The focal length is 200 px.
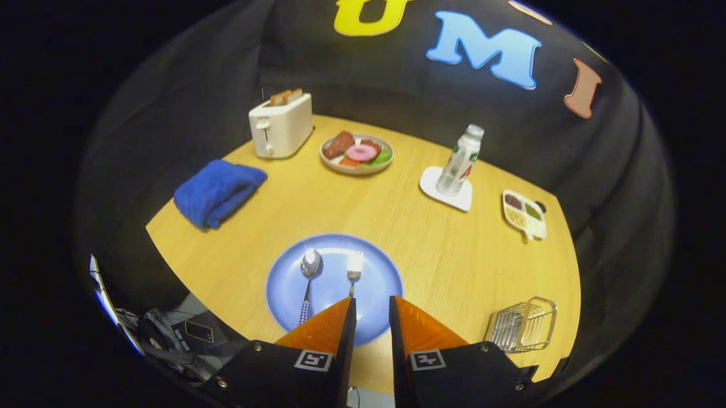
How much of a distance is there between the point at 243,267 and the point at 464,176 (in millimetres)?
466

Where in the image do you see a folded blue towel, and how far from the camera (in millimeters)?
(218, 191), 314 millimeters

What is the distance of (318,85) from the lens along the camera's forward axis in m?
0.614

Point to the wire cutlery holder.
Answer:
[523, 325]

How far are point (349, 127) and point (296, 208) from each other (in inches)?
16.88

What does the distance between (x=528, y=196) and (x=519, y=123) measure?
256mm

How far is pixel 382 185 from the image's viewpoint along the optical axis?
45.1 centimetres

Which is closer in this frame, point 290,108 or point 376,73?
point 290,108

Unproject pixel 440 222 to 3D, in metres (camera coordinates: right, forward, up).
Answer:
(0.152, 0.380, -0.040)

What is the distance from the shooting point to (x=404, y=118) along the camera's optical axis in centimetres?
59.9

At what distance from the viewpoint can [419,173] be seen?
0.493 metres

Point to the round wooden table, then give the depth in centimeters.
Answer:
[447, 260], 31.5 centimeters

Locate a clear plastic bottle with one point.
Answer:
(461, 160)

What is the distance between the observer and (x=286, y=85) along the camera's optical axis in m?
0.653

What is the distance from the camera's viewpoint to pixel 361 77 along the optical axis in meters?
0.538

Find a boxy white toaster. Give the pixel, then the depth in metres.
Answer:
[280, 125], 0.423 metres

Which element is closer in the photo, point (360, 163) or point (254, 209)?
point (254, 209)

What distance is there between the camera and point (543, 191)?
51.0 cm

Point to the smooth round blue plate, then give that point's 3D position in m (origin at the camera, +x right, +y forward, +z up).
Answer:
[372,279], at (0.013, 0.278, -0.125)

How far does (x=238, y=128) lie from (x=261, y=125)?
0.447 m

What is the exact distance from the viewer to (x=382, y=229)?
0.361 m

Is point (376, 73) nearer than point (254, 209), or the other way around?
point (254, 209)

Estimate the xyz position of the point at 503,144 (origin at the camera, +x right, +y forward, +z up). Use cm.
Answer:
(42.5, 49.9, 22.2)
